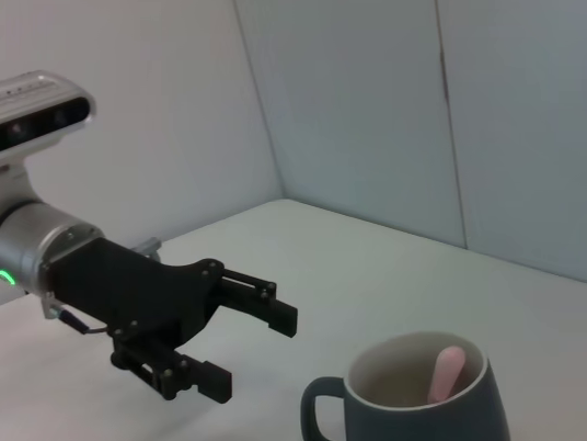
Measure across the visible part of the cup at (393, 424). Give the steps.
True size ~ 12.4 cm
Endpoints: (301, 424), (506, 424)
Size in pixels = 506 - 301 = 205 px
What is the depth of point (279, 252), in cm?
79.6
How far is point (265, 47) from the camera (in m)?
0.85
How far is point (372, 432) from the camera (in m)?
0.34
